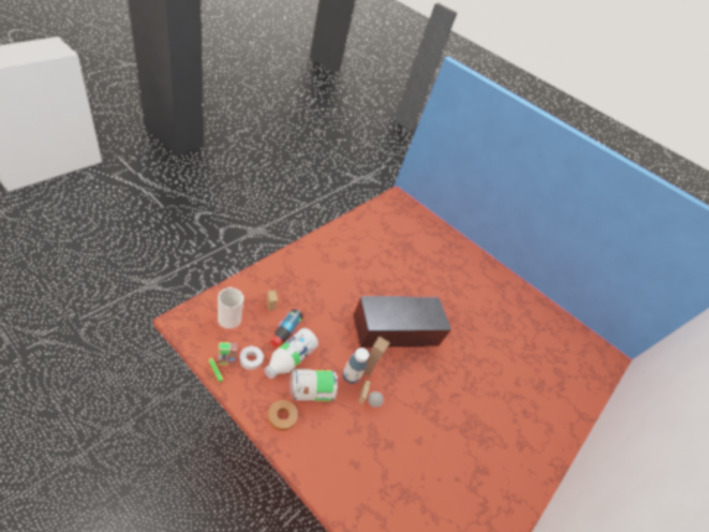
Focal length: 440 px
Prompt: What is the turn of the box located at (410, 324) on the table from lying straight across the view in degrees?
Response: about 11°

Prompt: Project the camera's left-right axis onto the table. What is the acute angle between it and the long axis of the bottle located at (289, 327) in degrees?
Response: about 65°

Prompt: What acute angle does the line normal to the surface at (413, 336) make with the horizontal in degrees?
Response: about 2°

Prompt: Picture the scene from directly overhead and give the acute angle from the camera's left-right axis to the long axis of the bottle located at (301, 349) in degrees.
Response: about 52°

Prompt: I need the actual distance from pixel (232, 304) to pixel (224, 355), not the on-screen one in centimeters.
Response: about 17 cm

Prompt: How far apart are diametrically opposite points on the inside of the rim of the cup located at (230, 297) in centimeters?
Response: about 6 cm

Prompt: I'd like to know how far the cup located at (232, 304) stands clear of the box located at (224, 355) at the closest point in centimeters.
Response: about 9 cm

